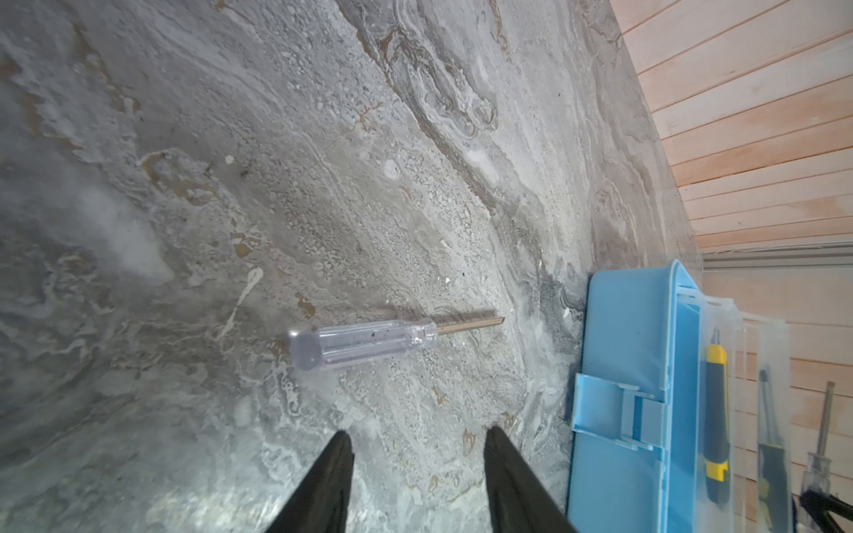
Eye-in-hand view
Query: how far ahead of the gripper tips is the loose screwdriver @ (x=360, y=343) along its axis
Report lengths in m. Leave out the unit.
Result: 0.054
Query: Should the hand be moved left or right to match up with the loose screwdriver?
Result: left
